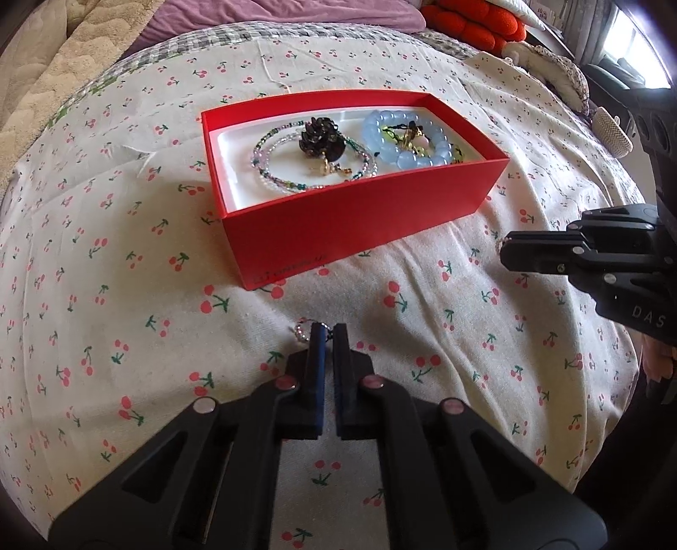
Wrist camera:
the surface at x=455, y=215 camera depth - 16.7 centimeters
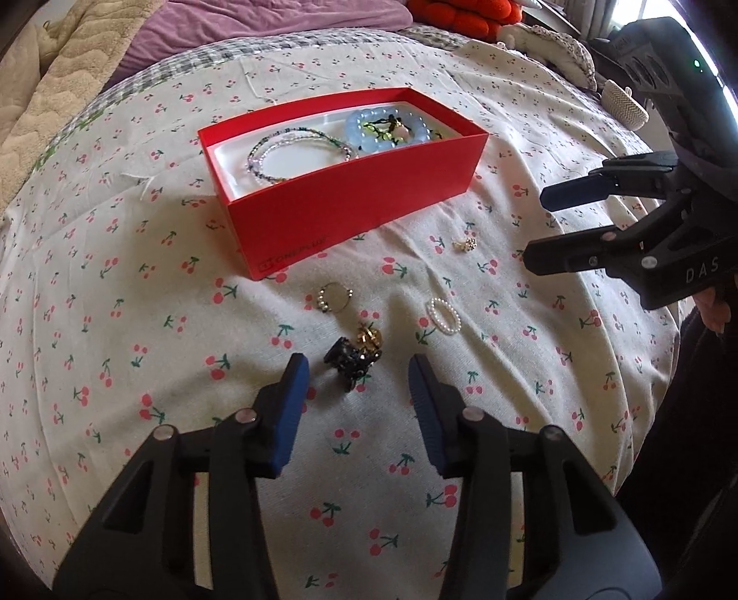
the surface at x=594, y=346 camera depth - 13.4 centimeters
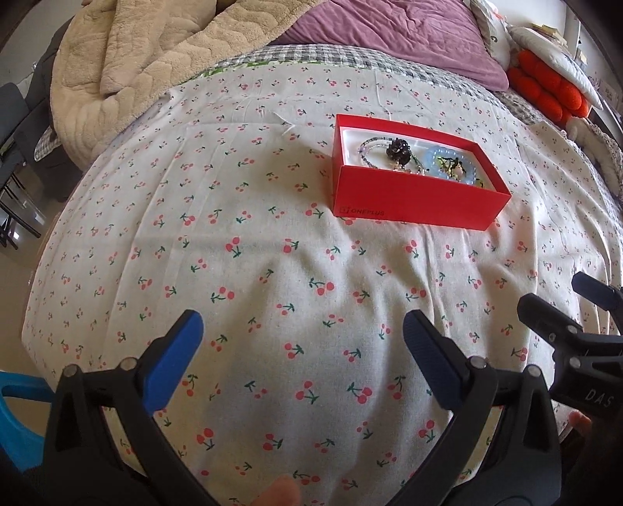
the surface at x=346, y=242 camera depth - 20.1 centimeters
